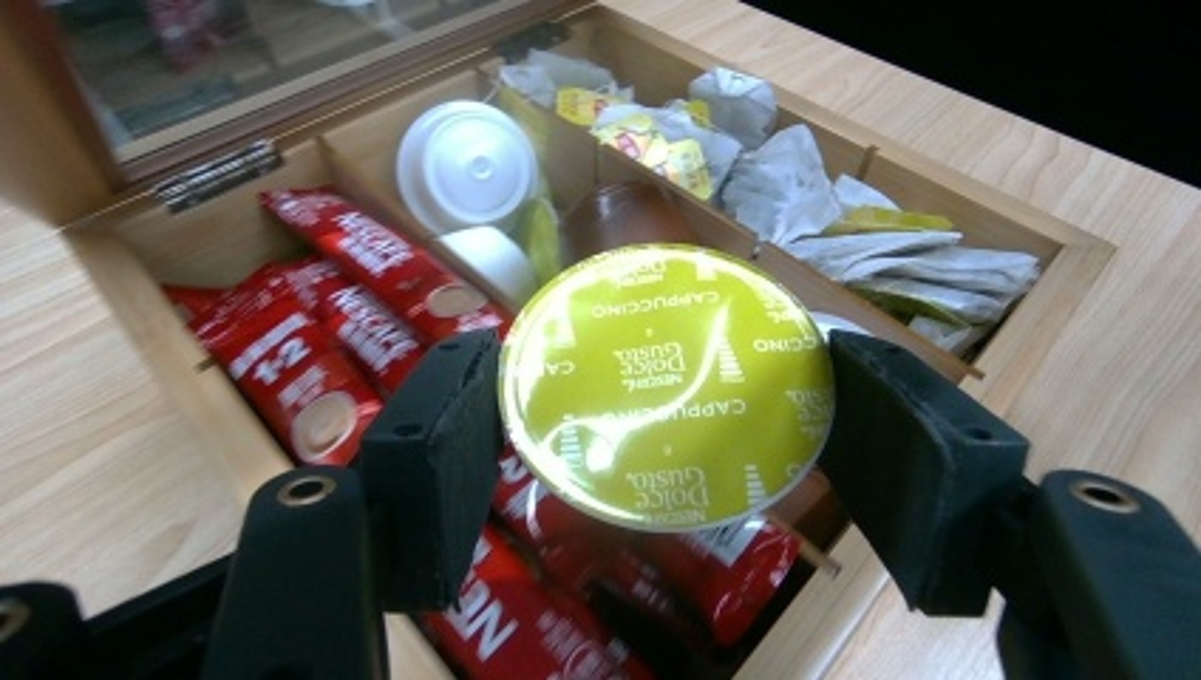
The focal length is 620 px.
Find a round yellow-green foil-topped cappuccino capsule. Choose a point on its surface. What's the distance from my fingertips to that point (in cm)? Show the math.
Where the fingertips would meet: at (653, 381), depth ≈ 11.4 cm
Round yellow-green foil-topped cappuccino capsule: at (667, 383), depth ≈ 8.7 cm
Forward = object depth − fingertip depth = 8.7 − 11.4 = -2.7 cm
Right of the fingertips ≈ 0.0 cm
Down from the fingertips ≈ -0.1 cm
Distance = √(forward² + right² + down²) = √((-2.7)² + 0.0² + (-0.1)²) = 2.7 cm
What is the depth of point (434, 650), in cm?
12.0
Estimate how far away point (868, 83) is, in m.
0.39
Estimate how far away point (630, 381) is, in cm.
8.8
